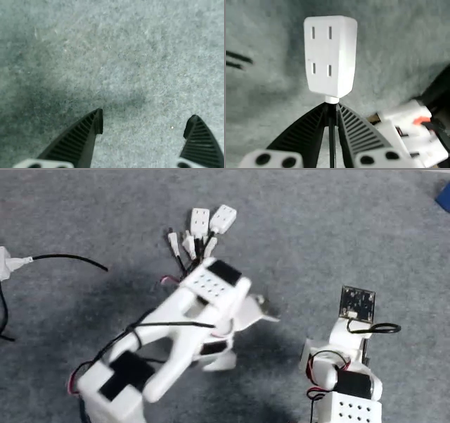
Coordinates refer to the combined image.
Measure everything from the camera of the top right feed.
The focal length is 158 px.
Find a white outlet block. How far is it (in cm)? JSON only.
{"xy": [329, 56], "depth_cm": 9.6}
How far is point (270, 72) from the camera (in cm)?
13.5
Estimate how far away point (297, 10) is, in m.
0.106
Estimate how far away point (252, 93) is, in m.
0.145
